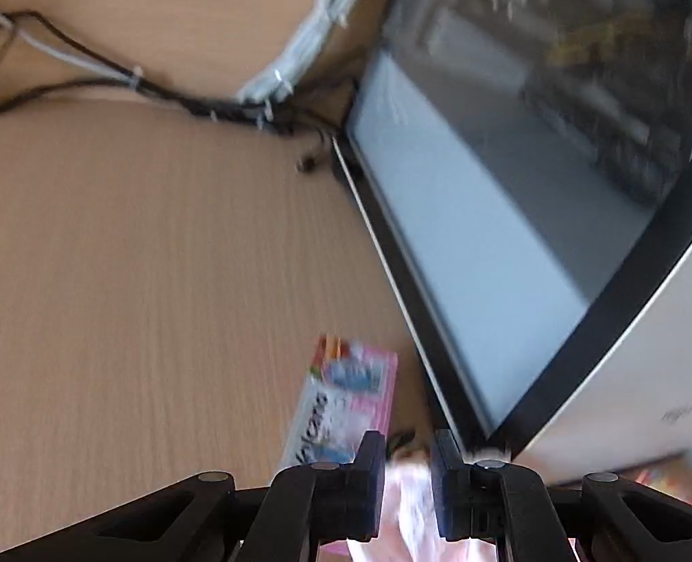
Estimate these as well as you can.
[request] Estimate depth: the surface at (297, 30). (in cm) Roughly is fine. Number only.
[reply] 47
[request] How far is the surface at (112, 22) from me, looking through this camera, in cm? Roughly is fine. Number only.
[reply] 42
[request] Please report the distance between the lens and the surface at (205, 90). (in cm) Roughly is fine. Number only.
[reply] 50
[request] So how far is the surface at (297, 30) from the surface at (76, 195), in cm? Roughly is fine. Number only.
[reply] 26
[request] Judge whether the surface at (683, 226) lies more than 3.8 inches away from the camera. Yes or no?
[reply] yes
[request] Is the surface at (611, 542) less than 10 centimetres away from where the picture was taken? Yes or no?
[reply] yes
